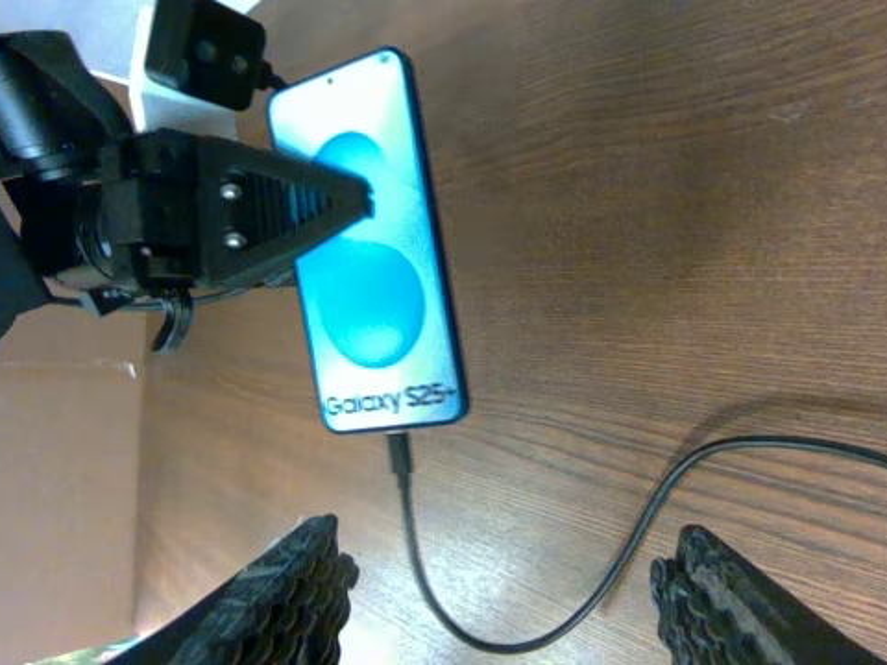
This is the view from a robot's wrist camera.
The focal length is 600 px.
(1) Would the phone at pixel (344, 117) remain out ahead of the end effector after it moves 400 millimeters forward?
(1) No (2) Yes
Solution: 1
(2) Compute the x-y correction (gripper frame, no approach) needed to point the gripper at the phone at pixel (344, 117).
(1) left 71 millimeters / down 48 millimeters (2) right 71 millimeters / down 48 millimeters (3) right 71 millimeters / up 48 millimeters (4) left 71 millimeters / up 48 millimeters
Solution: 4
